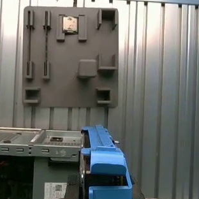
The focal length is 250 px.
Width across the flat grey plastic fixture plate near [69, 79], please. [cm] Digits only.
Answer:
20.2
What distance separates the flat grey plastic fixture plate near [69, 79] from the bright blue plastic carrier near [106, 188] in cm? Digits only.
Answer:
44.0
The bright blue plastic carrier near [106, 188] or the flat grey plastic fixture plate near [69, 79]: which one is farther away from the camera?
Answer:
flat grey plastic fixture plate
